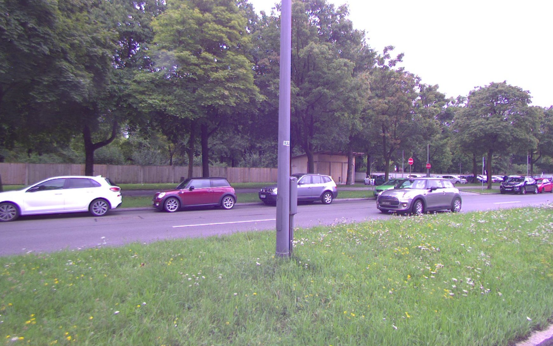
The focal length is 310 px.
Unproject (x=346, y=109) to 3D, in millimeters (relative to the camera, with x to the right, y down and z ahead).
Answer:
(4177, -3646, 18603)

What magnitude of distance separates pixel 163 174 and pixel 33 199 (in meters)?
23.0

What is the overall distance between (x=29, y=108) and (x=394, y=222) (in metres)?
20.7

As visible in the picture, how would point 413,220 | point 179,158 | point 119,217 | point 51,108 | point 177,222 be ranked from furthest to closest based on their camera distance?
point 179,158, point 51,108, point 119,217, point 177,222, point 413,220

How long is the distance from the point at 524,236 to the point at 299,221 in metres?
5.42

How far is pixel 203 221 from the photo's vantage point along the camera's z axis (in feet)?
30.6

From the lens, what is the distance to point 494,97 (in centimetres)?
3466

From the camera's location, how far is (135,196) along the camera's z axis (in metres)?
16.3

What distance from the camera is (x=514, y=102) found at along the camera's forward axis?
3060 centimetres

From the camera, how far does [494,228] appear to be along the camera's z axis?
22.5 ft

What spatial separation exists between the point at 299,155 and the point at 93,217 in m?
30.1

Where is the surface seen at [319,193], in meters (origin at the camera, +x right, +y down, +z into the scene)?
(2.32, 1.08, 17.08)

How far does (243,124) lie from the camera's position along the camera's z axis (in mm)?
27890

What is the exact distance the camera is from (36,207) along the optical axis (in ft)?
34.9

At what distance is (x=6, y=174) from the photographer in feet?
86.7

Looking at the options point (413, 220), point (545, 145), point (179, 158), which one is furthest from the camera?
point (179, 158)

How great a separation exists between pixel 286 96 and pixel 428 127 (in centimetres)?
2202

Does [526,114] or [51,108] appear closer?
[51,108]

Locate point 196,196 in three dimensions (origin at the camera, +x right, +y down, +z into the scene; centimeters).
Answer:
(-343, 95, 1346)

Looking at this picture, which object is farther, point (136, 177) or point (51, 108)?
point (136, 177)

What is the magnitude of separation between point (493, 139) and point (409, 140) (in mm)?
15547

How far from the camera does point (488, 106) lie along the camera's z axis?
1287 inches
